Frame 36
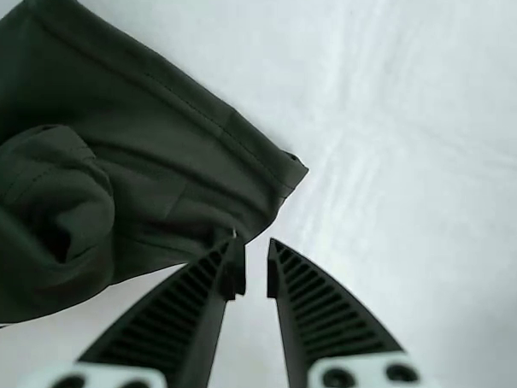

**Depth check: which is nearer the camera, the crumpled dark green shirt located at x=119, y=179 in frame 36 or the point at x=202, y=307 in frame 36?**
It's the point at x=202, y=307 in frame 36.

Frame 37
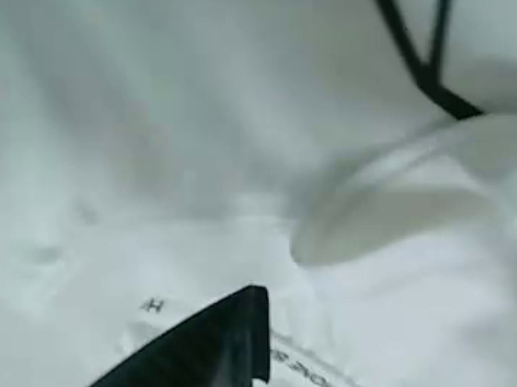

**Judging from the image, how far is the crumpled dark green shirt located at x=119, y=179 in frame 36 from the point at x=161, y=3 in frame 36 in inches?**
About 3.4 inches, straight-line.

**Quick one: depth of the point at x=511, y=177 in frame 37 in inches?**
5.5 inches from the camera.

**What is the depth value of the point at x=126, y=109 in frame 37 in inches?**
Roughly 5.6 inches.

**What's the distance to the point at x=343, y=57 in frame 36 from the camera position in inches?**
It's 7.3 inches away.

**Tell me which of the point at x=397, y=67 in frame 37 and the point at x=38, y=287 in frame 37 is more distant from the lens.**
The point at x=38, y=287 in frame 37, by depth.

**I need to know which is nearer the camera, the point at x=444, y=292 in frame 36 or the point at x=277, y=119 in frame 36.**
The point at x=277, y=119 in frame 36 is in front.

